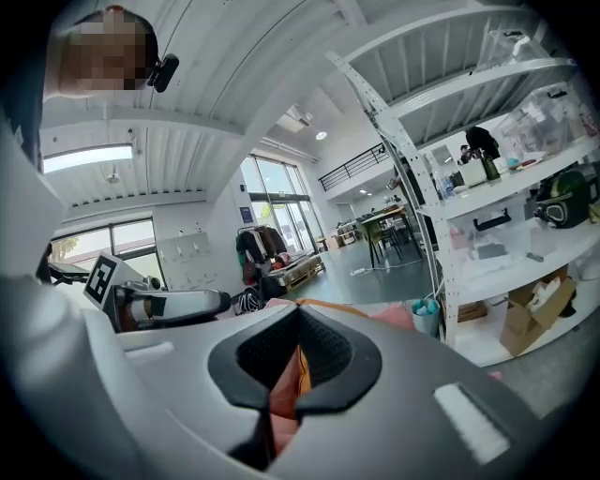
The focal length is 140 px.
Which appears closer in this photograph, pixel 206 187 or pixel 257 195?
pixel 206 187

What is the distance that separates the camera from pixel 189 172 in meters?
2.07

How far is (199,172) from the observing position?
2196mm

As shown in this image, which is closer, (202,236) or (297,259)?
(202,236)

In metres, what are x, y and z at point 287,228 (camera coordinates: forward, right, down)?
(5.023, -0.441, -0.237)

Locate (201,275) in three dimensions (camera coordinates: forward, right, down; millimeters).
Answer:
(2095, -1685, 690)

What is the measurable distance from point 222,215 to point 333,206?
5.70 meters

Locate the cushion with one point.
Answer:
[300,373]

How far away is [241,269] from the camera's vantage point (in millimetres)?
3023

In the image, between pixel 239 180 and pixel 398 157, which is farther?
pixel 239 180

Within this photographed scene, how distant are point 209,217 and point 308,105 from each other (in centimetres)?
532.2

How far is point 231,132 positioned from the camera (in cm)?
148.9

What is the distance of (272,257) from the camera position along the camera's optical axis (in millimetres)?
3227

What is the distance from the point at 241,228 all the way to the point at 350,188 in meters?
5.36

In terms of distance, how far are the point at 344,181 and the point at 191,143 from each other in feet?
20.70

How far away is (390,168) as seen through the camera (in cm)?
501.0

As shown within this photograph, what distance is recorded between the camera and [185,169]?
76.49 inches

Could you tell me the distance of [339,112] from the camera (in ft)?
16.58
